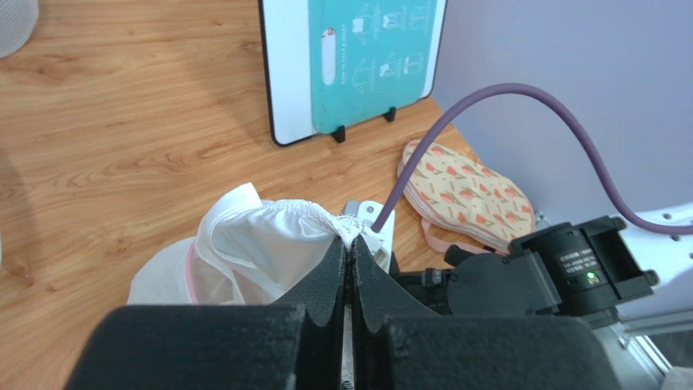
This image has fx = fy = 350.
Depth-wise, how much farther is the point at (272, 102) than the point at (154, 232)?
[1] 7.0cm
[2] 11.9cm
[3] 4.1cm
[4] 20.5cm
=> 1
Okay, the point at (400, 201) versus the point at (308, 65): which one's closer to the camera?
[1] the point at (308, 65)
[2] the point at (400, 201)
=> 1
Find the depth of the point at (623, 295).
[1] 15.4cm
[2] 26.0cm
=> 2
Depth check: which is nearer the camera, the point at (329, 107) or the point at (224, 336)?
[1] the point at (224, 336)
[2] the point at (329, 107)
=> 1
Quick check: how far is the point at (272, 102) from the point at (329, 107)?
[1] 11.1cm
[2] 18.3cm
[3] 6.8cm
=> 1
